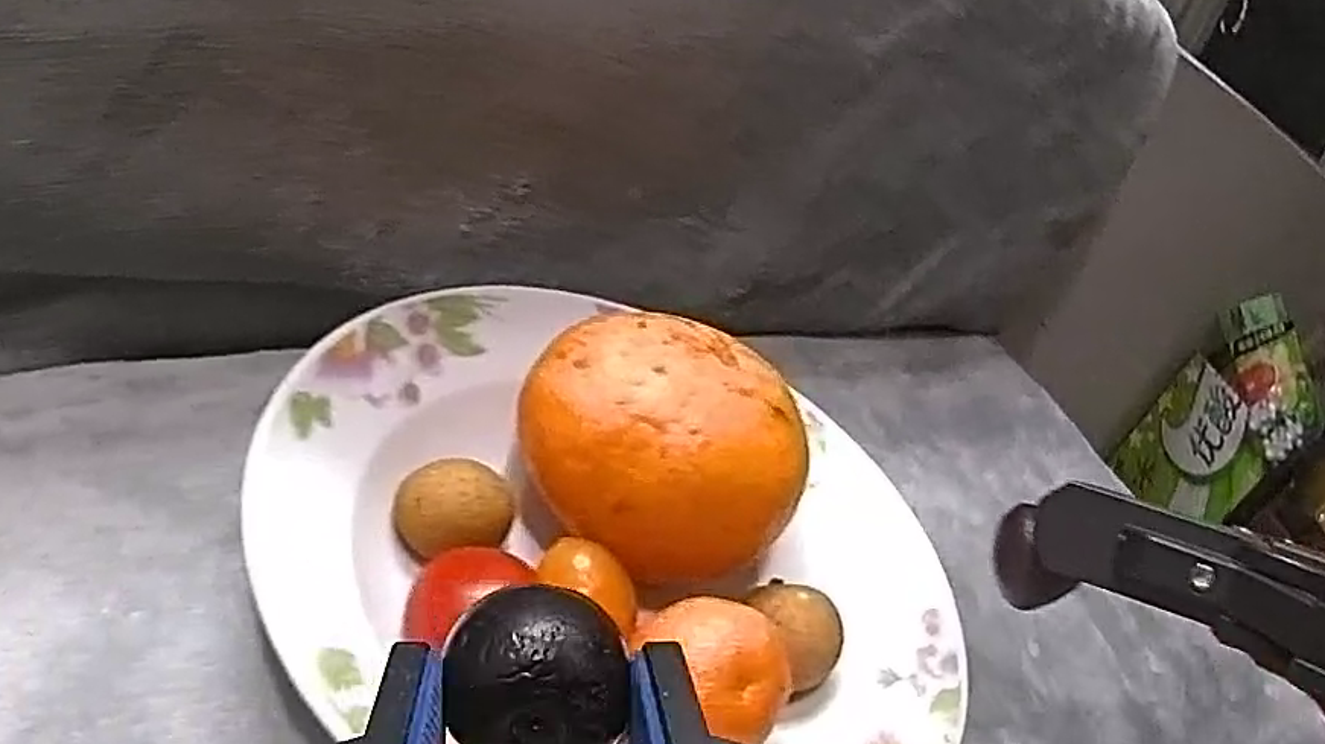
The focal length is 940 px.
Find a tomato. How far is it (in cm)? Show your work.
Position in the image: (458, 575)
Opposite edges: (401, 632), (504, 551)
Size in pixels = √((504 − 401)² + (632 − 551)²) = 131 px
Actual size ≈ 2.7 cm
Distance = focal length × actual size / size in pixels = 940 × 2.7 / 131 = 19.4 cm
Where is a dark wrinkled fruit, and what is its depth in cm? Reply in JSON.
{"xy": [534, 658], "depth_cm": 11.9}
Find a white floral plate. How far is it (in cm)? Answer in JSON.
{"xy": [423, 376], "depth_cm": 24.4}
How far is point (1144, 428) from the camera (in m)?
0.67
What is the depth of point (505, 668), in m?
0.12
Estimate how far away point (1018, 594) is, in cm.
18.2
